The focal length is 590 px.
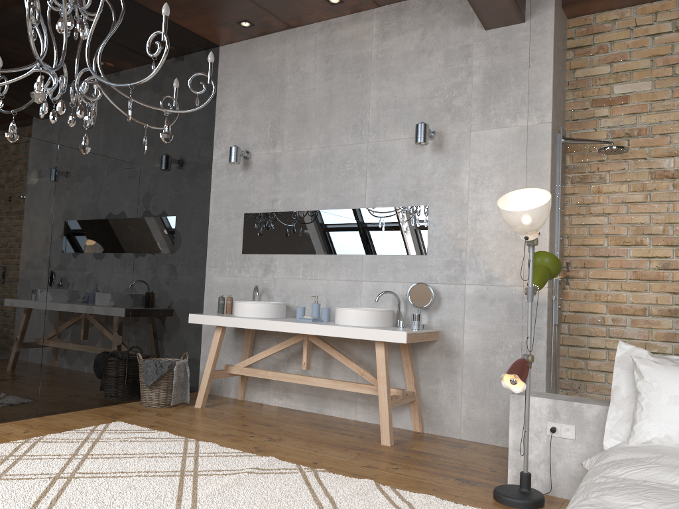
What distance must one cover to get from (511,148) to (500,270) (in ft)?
2.85

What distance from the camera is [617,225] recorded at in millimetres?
3177

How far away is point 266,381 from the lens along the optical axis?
5148mm

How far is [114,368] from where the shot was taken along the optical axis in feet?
15.7

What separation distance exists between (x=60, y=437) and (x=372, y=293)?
239 centimetres

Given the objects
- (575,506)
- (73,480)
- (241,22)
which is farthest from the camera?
(241,22)

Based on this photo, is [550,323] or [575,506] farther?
[550,323]

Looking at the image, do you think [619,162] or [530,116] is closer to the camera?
[619,162]

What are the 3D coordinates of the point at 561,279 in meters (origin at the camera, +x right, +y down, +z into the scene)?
(1.25, 0.14, 3.31)

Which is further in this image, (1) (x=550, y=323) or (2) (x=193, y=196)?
(2) (x=193, y=196)

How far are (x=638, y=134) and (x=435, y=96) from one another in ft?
5.58

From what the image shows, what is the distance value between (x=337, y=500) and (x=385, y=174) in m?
2.64

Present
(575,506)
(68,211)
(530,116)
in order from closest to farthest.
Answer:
1. (575,506)
2. (530,116)
3. (68,211)

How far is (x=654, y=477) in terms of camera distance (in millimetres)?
2130

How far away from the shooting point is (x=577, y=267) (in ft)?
10.7

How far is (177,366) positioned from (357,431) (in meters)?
1.57

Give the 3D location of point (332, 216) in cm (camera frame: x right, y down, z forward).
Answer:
(-6, -32, 492)

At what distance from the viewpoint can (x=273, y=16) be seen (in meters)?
5.12

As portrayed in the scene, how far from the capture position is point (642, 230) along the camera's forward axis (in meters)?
3.11

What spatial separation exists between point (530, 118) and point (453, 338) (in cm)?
165

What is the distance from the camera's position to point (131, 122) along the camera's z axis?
4915 millimetres

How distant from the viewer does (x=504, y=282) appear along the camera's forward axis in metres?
4.11

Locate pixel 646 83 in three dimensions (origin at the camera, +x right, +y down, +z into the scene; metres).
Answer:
(1.65, -0.92, 3.16)
